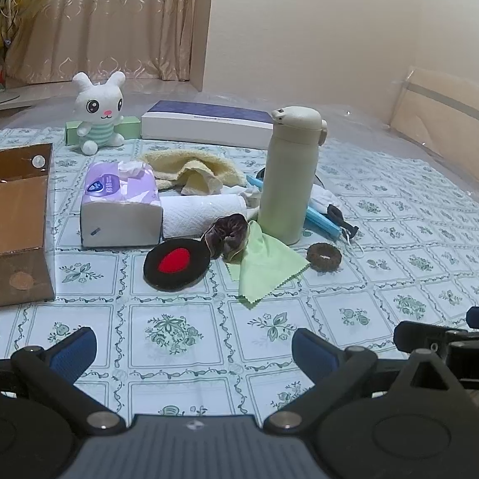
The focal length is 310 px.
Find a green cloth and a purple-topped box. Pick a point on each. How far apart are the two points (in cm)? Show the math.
Green cloth: at (266, 263), depth ≈ 36.7 cm
Purple-topped box: at (120, 206), depth ≈ 34.2 cm
Difference in the image plane ≈ 18.1 cm
Depth difference = 36.7 - 34.2 = 2.5 cm
Distance = √(difference in the image plane² + depth difference²) = √(18.1² + 2.5²) = 18.3 cm
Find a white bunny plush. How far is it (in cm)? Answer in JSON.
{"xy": [97, 106], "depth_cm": 57.3}
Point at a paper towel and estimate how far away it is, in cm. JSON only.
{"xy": [187, 216], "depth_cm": 39.5}
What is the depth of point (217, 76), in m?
1.364
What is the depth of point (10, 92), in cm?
152.0
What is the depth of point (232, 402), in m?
0.229
